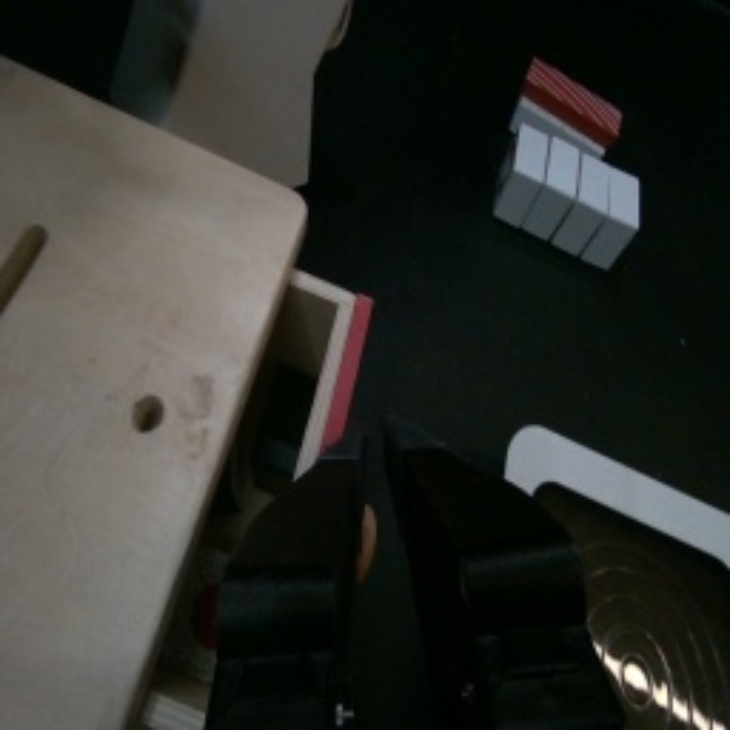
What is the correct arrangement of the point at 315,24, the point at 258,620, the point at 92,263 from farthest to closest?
the point at 315,24, the point at 92,263, the point at 258,620

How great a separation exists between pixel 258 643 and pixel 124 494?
0.232 ft

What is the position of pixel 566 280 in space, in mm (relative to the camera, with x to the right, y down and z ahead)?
(143, -47, 318)

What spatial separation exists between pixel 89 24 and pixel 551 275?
0.363 meters

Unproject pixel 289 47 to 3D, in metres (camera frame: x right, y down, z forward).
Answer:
(-0.039, -0.122, 0.224)

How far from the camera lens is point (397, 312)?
28.4cm

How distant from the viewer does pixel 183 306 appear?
5.55 inches

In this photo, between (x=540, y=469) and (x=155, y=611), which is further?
(x=540, y=469)

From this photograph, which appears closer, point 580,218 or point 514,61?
point 580,218

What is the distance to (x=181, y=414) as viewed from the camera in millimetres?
130

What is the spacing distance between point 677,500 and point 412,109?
26.8cm

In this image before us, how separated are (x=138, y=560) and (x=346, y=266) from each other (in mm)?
199

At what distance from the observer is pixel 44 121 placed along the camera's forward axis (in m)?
0.155

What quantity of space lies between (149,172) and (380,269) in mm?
162

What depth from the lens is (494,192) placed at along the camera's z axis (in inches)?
13.12

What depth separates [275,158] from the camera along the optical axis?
0.269 m

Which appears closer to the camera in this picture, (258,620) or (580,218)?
(258,620)

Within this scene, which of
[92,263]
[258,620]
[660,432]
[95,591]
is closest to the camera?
[258,620]

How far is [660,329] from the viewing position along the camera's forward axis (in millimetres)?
319

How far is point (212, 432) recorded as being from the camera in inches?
5.10

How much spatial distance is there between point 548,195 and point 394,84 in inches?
5.52

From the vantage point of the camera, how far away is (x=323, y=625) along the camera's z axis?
69 millimetres

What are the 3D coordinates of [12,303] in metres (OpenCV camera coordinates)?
(-0.105, -0.014, 0.132)
